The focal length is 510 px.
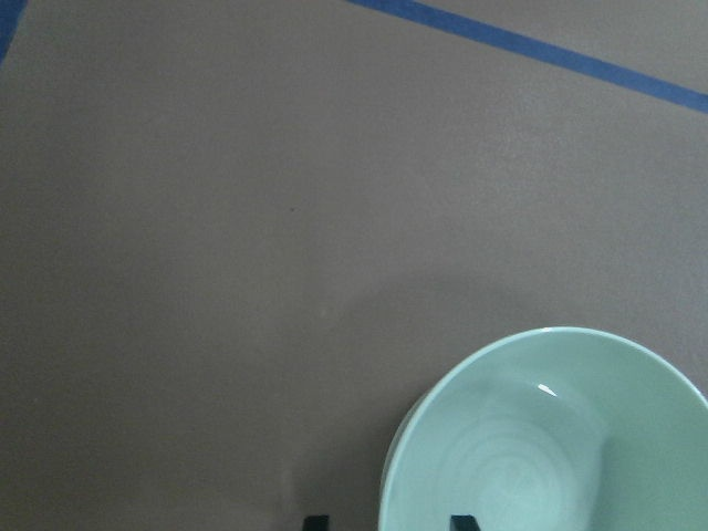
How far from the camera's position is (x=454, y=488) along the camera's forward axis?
0.633 ft

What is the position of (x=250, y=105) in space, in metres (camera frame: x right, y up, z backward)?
(-0.040, 0.062, -0.197)

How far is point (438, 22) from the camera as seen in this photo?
8.66 inches

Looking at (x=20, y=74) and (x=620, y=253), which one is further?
(x=620, y=253)

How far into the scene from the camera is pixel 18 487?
0.168 meters

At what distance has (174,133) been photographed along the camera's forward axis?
7.51 inches

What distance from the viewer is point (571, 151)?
21.9cm

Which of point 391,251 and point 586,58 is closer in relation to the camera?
point 391,251

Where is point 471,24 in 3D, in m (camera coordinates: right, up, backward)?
(0.051, 0.106, -0.223)

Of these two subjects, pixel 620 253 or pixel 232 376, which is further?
pixel 620 253

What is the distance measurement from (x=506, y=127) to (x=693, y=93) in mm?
99

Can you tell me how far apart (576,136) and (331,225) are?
0.375ft

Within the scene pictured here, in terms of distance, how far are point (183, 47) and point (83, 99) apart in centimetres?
4.1

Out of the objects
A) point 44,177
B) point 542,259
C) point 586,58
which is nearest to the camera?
point 44,177

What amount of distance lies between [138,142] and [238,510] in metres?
0.136

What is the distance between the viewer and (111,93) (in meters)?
0.189

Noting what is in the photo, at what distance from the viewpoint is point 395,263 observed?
19.9 cm

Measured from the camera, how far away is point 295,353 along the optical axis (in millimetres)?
189

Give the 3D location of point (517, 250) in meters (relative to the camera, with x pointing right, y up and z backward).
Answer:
(0.066, 0.007, -0.208)

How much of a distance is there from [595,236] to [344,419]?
0.128 meters

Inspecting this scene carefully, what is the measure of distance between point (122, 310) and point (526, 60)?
0.633 feet

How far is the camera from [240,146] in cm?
19.4

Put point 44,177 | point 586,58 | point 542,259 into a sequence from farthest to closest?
point 586,58 → point 542,259 → point 44,177
